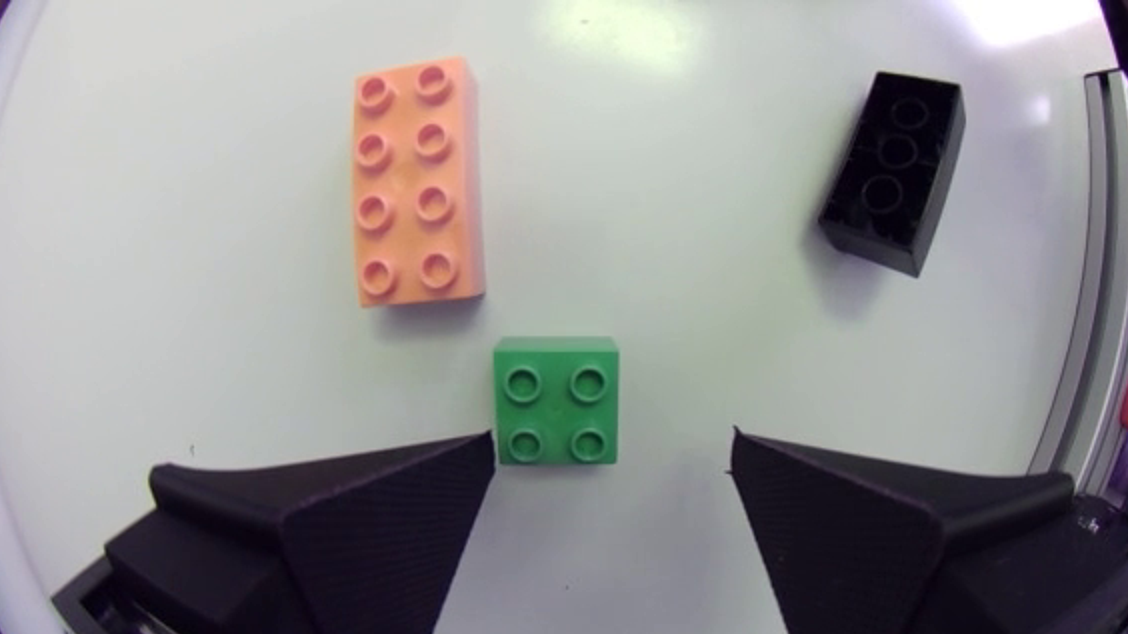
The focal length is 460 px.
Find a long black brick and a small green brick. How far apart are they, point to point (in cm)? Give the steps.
Long black brick: pixel (895, 147), depth ≈ 11.0 cm
Small green brick: pixel (557, 401), depth ≈ 11.2 cm
Offset in the image plane ≈ 12.3 cm
Depth offset = 11.2 - 11.0 = 0.2 cm
Distance = √(offset in the image plane² + depth offset²) = √(12.3² + 0.2²) = 12.3 cm
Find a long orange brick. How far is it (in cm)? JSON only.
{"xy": [417, 181], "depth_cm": 10.1}
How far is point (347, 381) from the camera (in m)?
0.12
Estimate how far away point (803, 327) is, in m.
0.14
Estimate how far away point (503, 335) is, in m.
0.13
